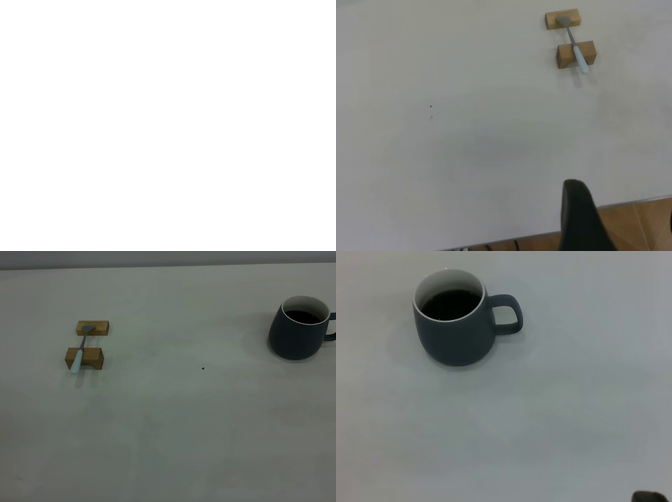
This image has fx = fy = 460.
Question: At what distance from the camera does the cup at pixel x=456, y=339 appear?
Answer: 53.1 centimetres

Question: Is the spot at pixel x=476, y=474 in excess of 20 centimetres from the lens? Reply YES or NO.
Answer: YES

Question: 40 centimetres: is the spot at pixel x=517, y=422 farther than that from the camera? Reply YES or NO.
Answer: YES

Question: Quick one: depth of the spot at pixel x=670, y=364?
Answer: 57.8 centimetres

